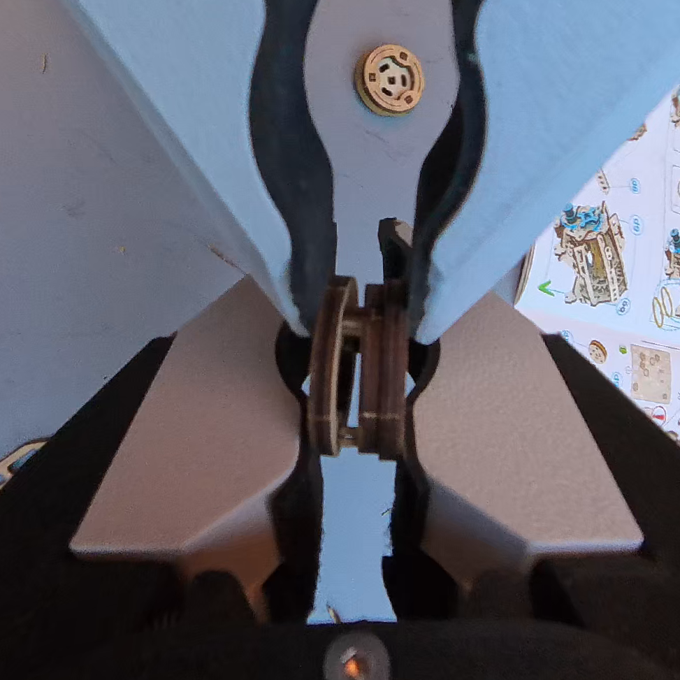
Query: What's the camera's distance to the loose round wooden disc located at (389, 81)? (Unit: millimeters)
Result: approximately 212 mm
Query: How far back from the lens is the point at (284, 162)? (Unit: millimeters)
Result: approximately 59 mm
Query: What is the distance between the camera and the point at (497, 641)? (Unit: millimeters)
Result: approximately 55 mm
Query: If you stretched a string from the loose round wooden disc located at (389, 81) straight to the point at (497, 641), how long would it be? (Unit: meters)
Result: approximately 0.206 m
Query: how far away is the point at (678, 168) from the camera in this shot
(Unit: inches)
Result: approximately 10.9 in
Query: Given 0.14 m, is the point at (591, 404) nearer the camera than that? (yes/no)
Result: yes
